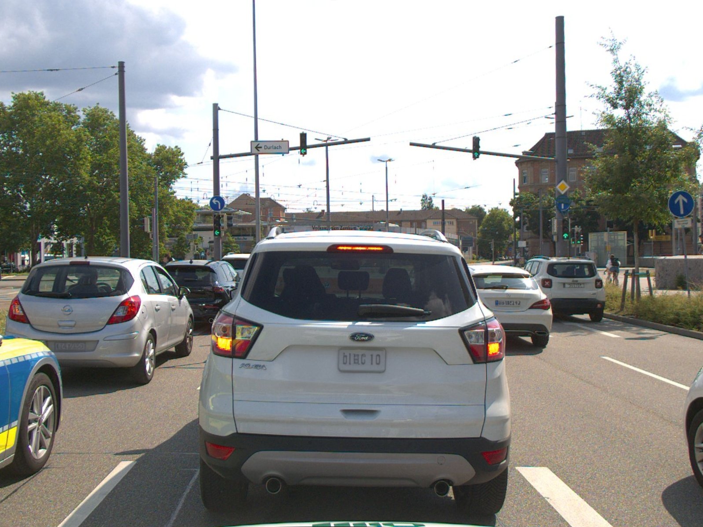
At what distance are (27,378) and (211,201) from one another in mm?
23692

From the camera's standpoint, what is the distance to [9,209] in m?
78.4

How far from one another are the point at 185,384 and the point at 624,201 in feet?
49.9

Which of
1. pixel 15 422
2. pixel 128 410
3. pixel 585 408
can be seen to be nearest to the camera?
pixel 15 422

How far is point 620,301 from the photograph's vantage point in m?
21.9

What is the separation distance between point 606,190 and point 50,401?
61.3ft

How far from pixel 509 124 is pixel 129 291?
23.0 m

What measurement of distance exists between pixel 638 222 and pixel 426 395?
19011 millimetres

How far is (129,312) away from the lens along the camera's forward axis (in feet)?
27.0

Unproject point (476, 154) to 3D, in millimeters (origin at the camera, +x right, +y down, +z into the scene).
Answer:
(4981, -4130, 28350)

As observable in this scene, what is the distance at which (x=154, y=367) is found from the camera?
344 inches

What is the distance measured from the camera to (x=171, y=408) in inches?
283

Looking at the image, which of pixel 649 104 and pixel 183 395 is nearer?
pixel 183 395

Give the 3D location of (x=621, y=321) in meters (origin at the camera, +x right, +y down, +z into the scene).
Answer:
(7.07, 1.44, 18.83)

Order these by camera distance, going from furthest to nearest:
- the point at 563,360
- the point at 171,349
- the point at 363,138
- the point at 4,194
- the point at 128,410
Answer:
the point at 4,194 > the point at 363,138 > the point at 563,360 > the point at 171,349 > the point at 128,410

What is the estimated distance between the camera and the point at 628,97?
20.3 m

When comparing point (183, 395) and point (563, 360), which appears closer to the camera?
point (183, 395)

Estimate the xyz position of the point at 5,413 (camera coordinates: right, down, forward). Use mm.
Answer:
(-2085, 864, 4225)

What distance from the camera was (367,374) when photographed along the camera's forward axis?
142 inches

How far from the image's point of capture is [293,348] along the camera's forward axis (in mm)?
3588

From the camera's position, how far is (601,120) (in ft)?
70.0

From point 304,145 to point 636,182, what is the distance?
1298 centimetres
